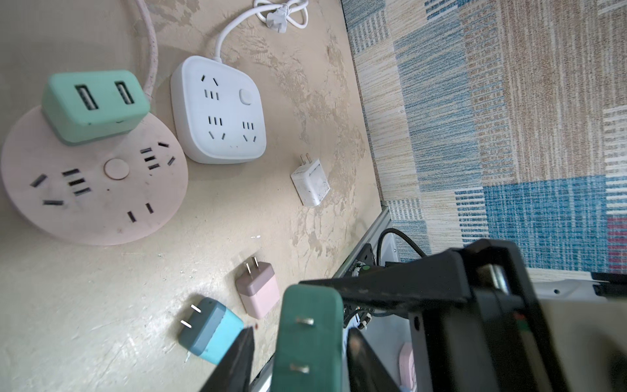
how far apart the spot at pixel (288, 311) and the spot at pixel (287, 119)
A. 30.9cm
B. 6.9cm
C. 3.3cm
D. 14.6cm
A
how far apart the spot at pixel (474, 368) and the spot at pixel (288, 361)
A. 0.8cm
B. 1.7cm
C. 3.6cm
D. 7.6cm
D
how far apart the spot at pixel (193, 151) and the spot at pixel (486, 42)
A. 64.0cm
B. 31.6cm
A
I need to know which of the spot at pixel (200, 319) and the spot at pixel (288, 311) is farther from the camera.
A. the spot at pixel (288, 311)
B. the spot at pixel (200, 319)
B
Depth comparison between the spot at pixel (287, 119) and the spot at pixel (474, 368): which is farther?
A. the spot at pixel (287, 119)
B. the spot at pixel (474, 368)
A
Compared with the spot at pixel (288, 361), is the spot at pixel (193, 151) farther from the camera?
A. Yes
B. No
A
